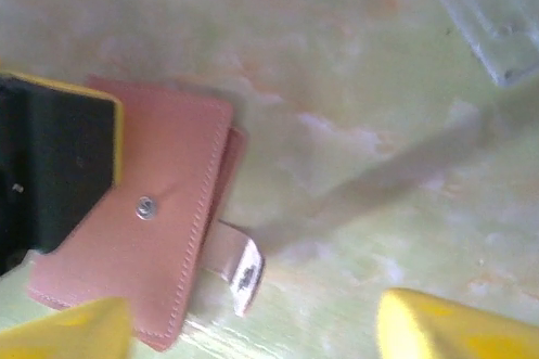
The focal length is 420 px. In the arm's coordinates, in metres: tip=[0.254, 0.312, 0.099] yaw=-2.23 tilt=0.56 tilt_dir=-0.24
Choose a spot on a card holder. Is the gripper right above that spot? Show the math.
Card holder: pixel (157, 210)
Going straight down, the gripper lands at: (305, 247)
Offset right in the image ≈ -0.066 m
Offset up in the image ≈ 0.016 m
Image right, in the arm's axes = (cos(yaw), sin(yaw)) = (cos(-2.23), sin(-2.23)) = (-0.612, -0.790)
Image up, in the arm's axes = (-sin(yaw), cos(yaw)) = (0.790, -0.612)
Move = offset right × image right + offset up × image up = -0.066 × (-0.612, -0.790) + 0.016 × (0.790, -0.612) = (0.053, 0.042) m
Target = tip + move = (0.254, 0.312) + (0.053, 0.042) = (0.307, 0.354) m
Distance to move = √(0.053² + 0.042²) = 0.068 m
Lined up (within 0.02 m)? 0.068 ≥ 0.02, so no
